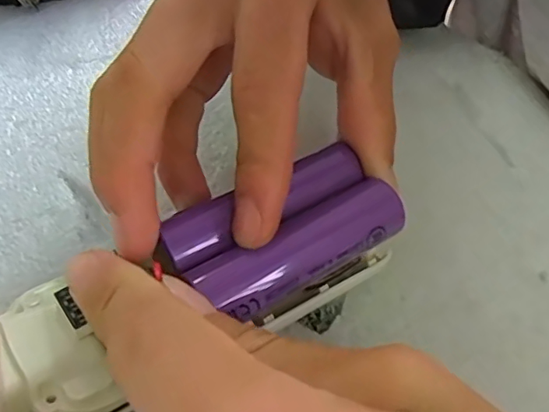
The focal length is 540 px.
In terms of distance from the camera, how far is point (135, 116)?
5.19 inches

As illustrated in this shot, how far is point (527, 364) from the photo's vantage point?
168 mm

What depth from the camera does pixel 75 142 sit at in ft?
0.671

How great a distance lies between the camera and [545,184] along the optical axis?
213 millimetres

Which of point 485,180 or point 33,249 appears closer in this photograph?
point 33,249

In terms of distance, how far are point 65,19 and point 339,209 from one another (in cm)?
17.8

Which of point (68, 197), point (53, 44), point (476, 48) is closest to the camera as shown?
point (68, 197)

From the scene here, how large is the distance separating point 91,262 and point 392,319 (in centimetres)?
9.6

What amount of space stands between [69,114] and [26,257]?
68 millimetres

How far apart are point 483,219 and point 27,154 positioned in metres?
0.169

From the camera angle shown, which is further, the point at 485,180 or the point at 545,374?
the point at 485,180

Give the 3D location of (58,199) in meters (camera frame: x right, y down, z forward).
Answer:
(-0.075, -0.002, 0.188)

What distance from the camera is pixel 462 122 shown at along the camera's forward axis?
9.24 inches

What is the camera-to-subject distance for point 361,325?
0.173 metres

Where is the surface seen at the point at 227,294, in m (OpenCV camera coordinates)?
(-0.012, 0.022, 0.137)

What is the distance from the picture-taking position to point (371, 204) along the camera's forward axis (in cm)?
15.8

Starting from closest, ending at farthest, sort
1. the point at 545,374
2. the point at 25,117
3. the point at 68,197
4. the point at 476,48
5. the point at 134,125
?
the point at 134,125 < the point at 545,374 < the point at 68,197 < the point at 25,117 < the point at 476,48

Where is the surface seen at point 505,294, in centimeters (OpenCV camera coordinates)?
(7.5, 2.8, 18.3)

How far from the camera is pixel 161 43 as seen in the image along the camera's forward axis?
13.5 cm

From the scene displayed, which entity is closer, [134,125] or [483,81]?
[134,125]

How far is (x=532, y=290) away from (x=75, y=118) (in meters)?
0.177

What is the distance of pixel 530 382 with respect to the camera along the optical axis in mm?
164

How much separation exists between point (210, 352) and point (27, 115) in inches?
6.36
